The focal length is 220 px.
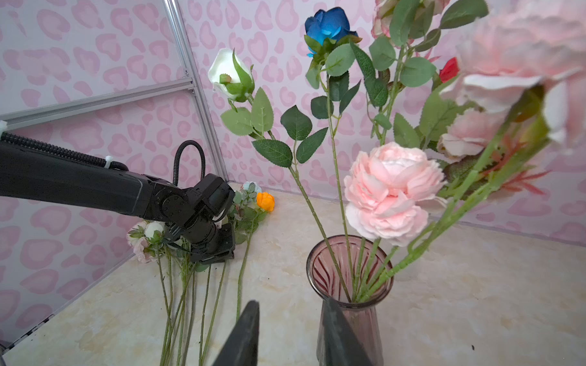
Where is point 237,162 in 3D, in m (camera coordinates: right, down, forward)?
(-0.237, -0.080, 0.929)

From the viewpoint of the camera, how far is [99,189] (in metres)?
0.29

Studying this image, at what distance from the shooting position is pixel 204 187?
420 millimetres

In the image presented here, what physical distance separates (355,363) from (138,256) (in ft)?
2.32

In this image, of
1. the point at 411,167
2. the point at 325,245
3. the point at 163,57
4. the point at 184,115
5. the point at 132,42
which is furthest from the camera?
the point at 184,115

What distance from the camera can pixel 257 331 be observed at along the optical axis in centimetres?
8.9

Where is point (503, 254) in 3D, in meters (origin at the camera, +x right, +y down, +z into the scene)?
(0.464, 0.148, 0.481)

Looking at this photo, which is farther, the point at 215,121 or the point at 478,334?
the point at 215,121

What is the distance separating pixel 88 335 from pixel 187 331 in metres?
0.22

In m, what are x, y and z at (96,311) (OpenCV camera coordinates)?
(-0.454, 0.279, 0.486)

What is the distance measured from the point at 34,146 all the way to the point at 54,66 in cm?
43.8

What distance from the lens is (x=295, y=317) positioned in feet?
1.38

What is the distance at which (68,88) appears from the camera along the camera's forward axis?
54.1 cm

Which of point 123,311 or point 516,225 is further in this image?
point 516,225

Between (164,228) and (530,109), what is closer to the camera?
(530,109)

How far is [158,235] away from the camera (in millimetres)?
584

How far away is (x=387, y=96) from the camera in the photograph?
27.2 centimetres

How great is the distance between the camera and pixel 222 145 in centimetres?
92.7

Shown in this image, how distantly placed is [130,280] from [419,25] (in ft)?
2.48

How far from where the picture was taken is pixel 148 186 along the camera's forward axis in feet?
1.08

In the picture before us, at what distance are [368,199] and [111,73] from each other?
0.79 m

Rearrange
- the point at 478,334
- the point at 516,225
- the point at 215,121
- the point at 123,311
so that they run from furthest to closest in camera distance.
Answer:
1. the point at 215,121
2. the point at 516,225
3. the point at 123,311
4. the point at 478,334

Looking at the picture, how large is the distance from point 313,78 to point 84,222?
0.72 meters
